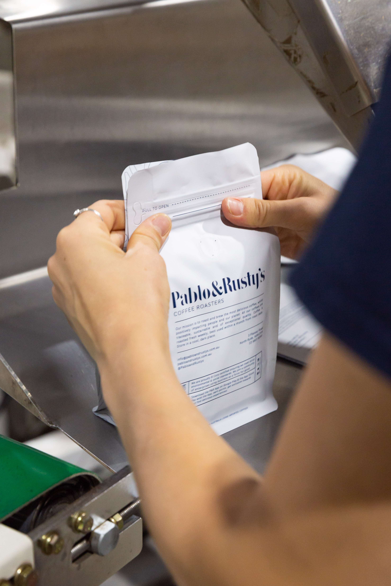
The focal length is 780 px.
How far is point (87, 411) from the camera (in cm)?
66.7
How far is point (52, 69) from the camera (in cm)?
67.2
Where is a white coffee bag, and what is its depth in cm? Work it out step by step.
Location: (214, 281)
Edges: (190, 157), (240, 424)
Span in the image = √((240 − 190)² + (424 − 157)²) = 272 px
Actual span ≈ 22.0 cm
Distance = focal length × actual span / span in the image = 780 × 22.0 / 272 = 63.1 cm
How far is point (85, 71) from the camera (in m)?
0.700
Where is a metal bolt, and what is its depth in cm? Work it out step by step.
Location: (104, 538)
Edges: (96, 552), (114, 522)
Span in the image = √((114 − 96)² + (552 − 522)²) = 35 px
Actual span ≈ 2.3 cm
Distance = focal length × actual span / span in the image = 780 × 2.3 / 35 = 51.3 cm
